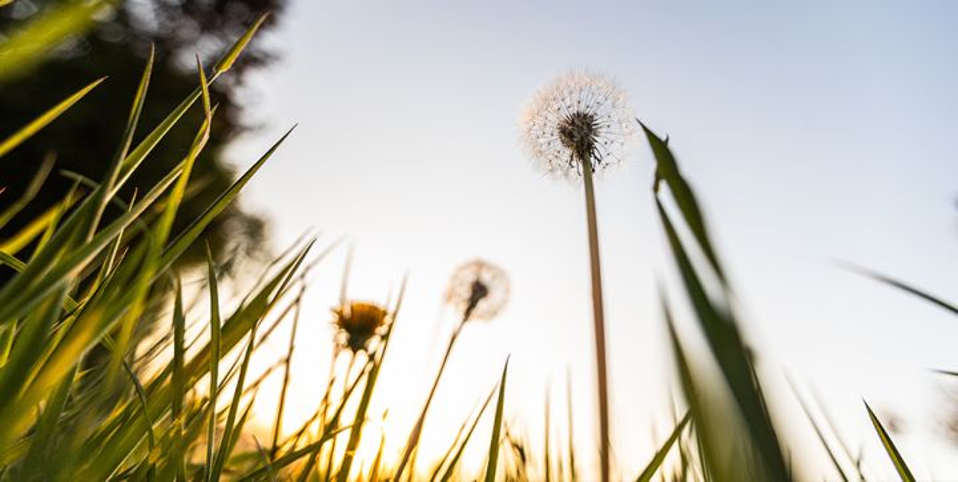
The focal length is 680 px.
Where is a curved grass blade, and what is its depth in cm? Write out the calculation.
Location: (681, 196)
Edge pixels: (640, 121), (724, 281)
Apparent size = √((724 − 640)² + (281 − 121)²) = 181 px
Actual size ≈ 5.0 cm
Depth = focal length × actual size ÷ apparent size = 680 × 5.0 ÷ 181 = 18.8 cm
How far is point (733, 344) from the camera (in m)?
0.154
